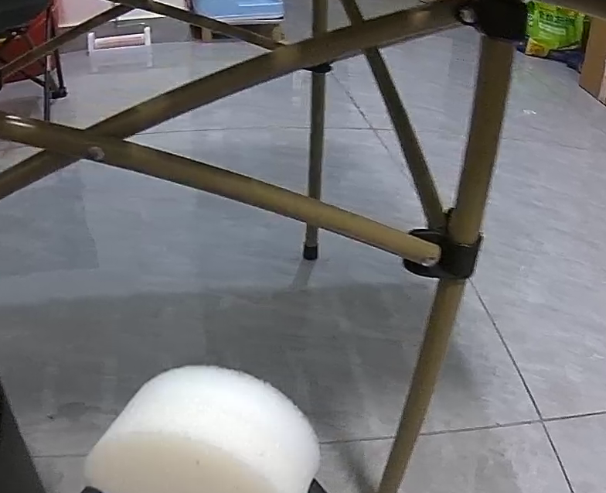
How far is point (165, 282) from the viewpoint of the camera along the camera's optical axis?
787 millimetres

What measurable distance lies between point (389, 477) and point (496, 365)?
29.6 centimetres

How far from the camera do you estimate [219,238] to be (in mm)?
886

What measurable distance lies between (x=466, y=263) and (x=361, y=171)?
782mm

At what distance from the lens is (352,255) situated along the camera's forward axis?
0.877m

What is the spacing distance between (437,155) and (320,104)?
0.565m

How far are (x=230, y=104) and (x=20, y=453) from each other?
1.171 metres

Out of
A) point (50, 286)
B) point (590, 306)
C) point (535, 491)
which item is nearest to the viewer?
point (535, 491)

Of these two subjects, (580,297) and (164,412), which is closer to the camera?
(164,412)

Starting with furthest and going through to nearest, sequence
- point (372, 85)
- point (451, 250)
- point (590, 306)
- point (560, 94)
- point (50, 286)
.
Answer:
point (560, 94), point (372, 85), point (590, 306), point (50, 286), point (451, 250)

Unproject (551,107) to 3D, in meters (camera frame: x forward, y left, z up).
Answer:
(1.632, -0.773, 0.451)

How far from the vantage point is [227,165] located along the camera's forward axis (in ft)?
3.570

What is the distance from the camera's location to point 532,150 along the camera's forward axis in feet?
4.325

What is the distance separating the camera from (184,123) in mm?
1249

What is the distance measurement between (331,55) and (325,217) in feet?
0.284

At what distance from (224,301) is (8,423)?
510 mm

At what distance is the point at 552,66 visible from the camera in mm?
2126

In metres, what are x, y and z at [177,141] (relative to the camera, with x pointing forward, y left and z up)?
(1.167, 0.253, 0.224)

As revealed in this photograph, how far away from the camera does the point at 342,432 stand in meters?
0.604

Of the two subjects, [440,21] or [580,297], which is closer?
[440,21]

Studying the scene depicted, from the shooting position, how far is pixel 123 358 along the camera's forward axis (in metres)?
0.663

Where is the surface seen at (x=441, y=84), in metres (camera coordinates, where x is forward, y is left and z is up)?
(1.637, -0.420, 0.488)

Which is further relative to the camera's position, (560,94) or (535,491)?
(560,94)
